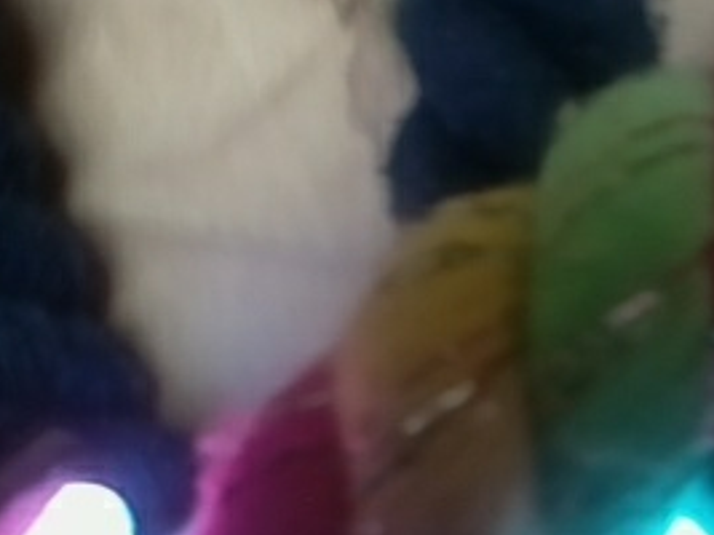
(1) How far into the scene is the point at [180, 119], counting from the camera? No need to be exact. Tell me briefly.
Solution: Roughly 3 in from the viewpoint.
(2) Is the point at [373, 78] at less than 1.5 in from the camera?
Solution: no
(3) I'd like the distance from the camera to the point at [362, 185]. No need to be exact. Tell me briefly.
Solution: It's about 3 in away.
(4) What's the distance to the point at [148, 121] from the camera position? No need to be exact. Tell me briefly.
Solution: 3 in.
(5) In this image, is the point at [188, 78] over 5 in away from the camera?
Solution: no
